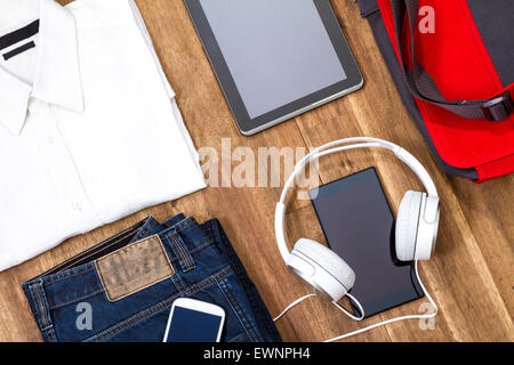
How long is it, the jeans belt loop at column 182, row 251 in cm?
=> 5.3
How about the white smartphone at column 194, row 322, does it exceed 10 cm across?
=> nope
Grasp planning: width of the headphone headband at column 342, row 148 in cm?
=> 17.3
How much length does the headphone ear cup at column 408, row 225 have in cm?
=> 8.3
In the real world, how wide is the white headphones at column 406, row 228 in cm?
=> 19.4
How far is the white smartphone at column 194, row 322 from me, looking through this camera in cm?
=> 86.0
